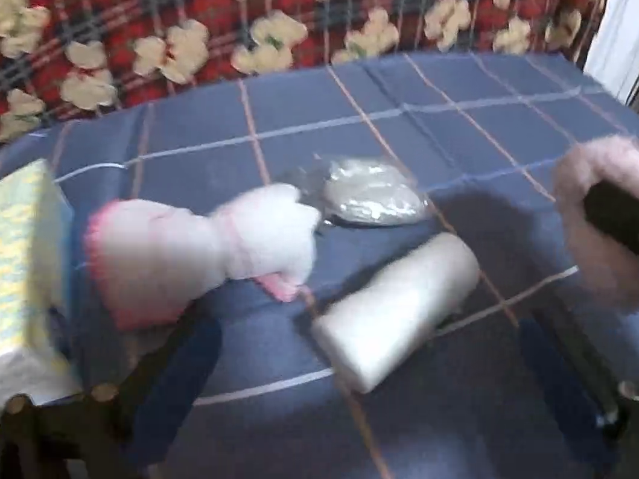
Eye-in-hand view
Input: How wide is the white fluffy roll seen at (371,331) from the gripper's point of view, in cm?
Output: About 3 cm, judging by the image.
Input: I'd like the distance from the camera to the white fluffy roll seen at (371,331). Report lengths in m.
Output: The white fluffy roll seen at (371,331) sits about 0.13 m away.
